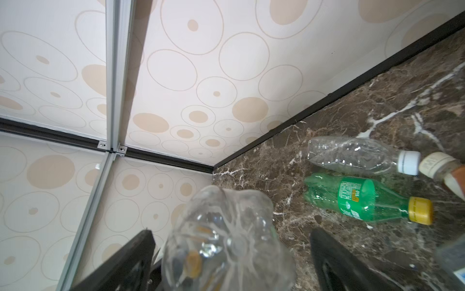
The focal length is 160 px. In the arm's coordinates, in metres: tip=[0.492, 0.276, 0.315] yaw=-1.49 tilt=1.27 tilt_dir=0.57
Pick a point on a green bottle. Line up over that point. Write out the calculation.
Green bottle: at (359, 197)
Spot straight below the gripper: (401, 241)
Error right in the image ~ -0.010 m
Error up in the image ~ 0.053 m
Image right, in the arm's axes = (cos(yaw), sin(yaw)) = (cos(-1.49), sin(-1.49)) = (0.081, -0.997)
Image up, in the arm's axes = (-sin(yaw), cos(yaw)) = (0.997, 0.081)
Move = error right * image right + error up * image up = -0.010 * (0.081, -0.997) + 0.053 * (0.997, 0.081) = (0.052, 0.014) m
Goal = tip + move = (0.492, 0.276) + (0.052, 0.014) = (0.544, 0.290) m
Distance to move = sqrt(0.052**2 + 0.014**2) = 0.054 m
Lined up already (within 0.02 m)? 0.054 >= 0.02, so no
